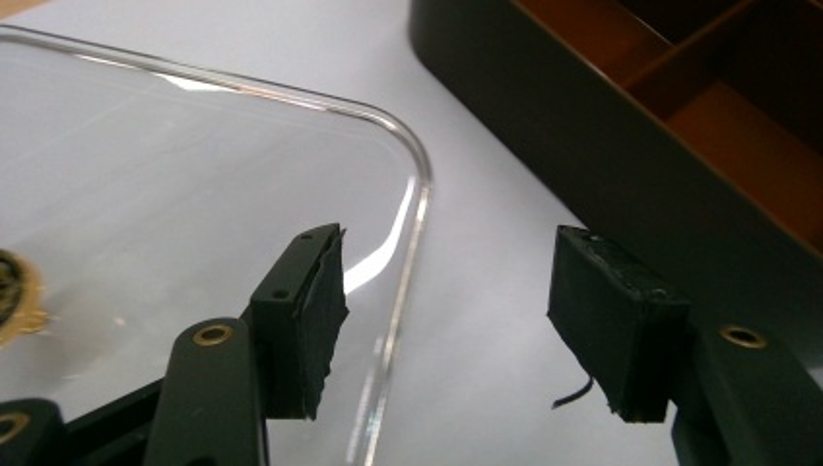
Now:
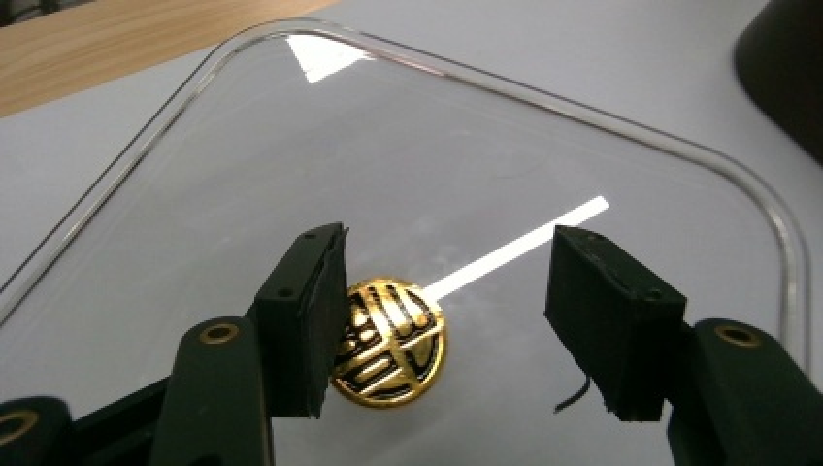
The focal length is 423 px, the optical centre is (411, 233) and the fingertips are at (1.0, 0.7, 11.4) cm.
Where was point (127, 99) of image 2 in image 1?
out of view
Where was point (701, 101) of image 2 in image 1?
[371, 64]
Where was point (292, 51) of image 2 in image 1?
out of view
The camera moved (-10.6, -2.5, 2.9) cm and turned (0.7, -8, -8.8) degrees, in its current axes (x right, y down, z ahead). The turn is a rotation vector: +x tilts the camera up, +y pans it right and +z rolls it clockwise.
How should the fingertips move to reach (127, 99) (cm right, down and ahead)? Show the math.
In image 1: out of view, so can't triangulate
Depth: about 18.3 cm
Right of the camera: about -12.5 cm
Down from the camera: about -5.8 cm
Offset = (right, down, depth) - fingertips = (-12.5, -5.8, 18.3) - (1.0, 0.7, 11.4) = (-13.5, -6.5, 6.9) cm
Between the fingers? no
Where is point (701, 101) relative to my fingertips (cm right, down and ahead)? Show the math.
In image 1: (371, 64)
Lens distortion: small
With the camera's turn undone = (371, 64) rotated by (-0.7, 8, 8.8) degrees = (456, 70)
Shift in x = 456 - 701 = -245 px
Pixels from centre = 456 - 411 = 45 px
Depth = (focal length * move right - pixels from centre * move ahead) / shift = (423 * (-10.6) - 45 * 2.9) / (-245) = (-4483.8 - 130.5) / (-245) = -4614.3 / (-245) = 18.8 cm
Right of the camera = (x - centre x) * depth / focal length = (701 - 411) * 18.8 / 423 = 12.9 cm
Down from the camera = (y - centre y) * depth / focal length = (101 - 233) * 18.8 / 423 = -5.9 cm
Offset = (right, down, depth) - fingertips = (12.9, -5.9, 18.8) - (1.0, 0.7, 11.4) = (11.9, -6.6, 7.4) cm
Between the fingers? no
